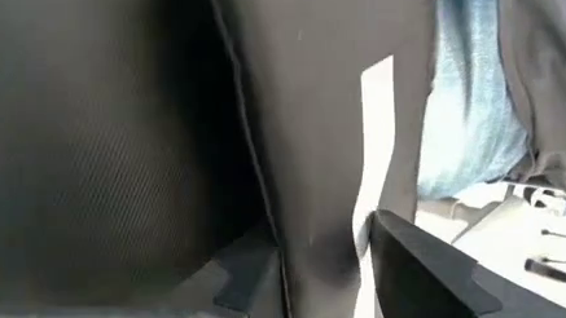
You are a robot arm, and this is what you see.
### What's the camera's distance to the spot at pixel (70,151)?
Around 8.4 cm

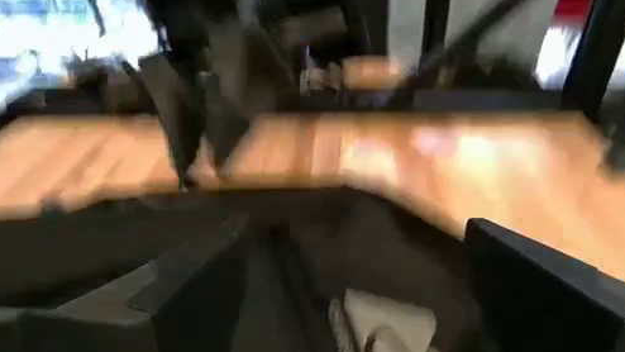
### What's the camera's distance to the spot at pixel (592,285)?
Around 6.6 cm

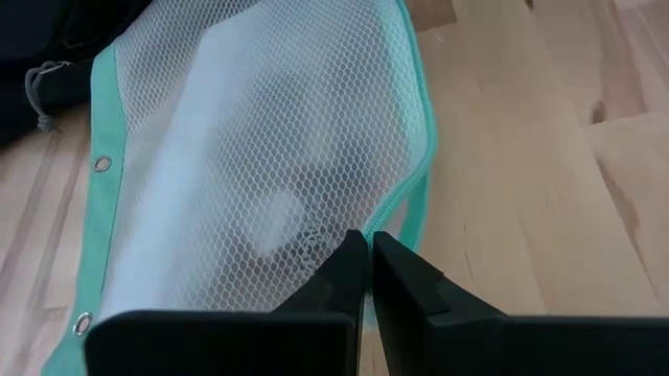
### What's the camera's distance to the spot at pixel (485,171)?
Around 19.5 cm

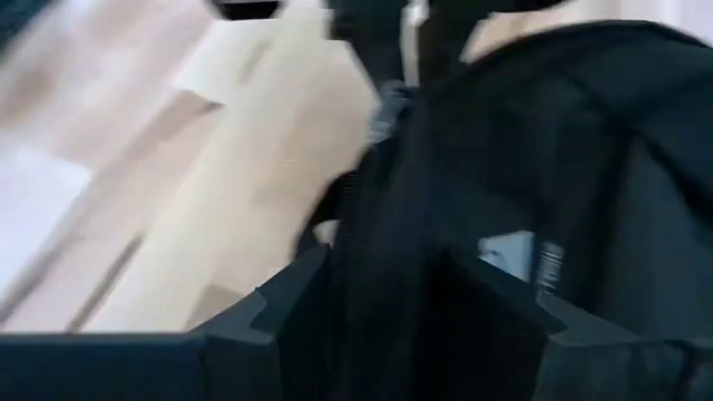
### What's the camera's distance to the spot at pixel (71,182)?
Around 20.5 cm

